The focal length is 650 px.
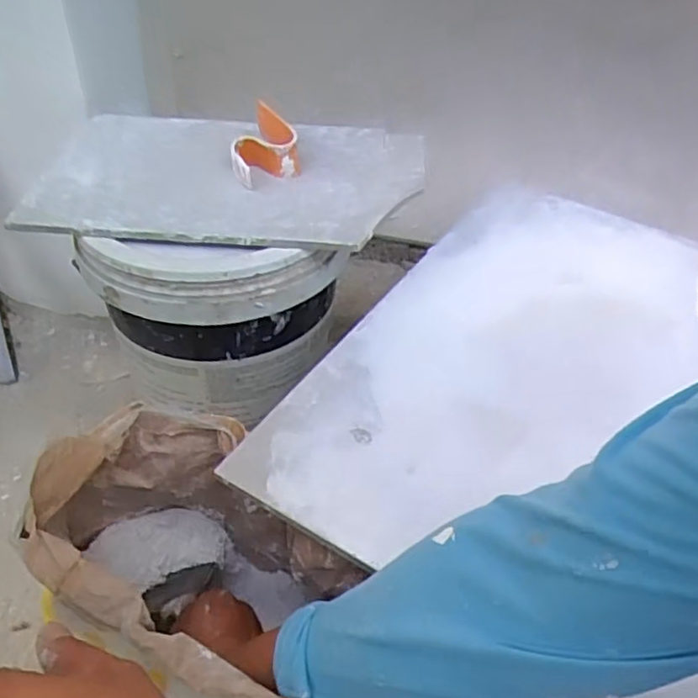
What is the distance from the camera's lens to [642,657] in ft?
0.892

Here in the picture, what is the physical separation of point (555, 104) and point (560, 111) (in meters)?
0.023

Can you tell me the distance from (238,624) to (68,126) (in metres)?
0.703

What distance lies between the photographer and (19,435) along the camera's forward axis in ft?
3.175

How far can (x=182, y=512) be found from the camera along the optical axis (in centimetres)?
65.1

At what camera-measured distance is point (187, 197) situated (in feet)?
2.282

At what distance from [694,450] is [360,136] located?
673mm

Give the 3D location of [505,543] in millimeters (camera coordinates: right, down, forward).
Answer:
(77, 96, 321)

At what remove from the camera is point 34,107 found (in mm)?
872

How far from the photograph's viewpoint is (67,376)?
1062 mm

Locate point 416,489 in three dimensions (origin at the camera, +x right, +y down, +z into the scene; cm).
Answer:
(5.4, 11.2, 52.0)

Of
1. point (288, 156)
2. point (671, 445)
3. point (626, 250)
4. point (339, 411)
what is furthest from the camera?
point (626, 250)

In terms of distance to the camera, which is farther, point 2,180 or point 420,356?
point 2,180

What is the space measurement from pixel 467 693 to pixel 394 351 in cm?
34.3

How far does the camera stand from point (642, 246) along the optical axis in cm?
80.0

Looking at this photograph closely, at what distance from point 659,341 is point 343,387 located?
350mm

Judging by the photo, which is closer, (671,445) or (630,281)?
(671,445)

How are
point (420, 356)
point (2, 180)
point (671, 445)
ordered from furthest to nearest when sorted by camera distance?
point (2, 180)
point (420, 356)
point (671, 445)

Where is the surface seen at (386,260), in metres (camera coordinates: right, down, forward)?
(0.066, -0.155, 1.141)

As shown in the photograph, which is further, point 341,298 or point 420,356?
point 341,298

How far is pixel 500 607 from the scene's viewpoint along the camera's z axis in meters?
0.311

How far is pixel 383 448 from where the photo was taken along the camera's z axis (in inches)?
21.40

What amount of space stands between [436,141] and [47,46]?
0.622m
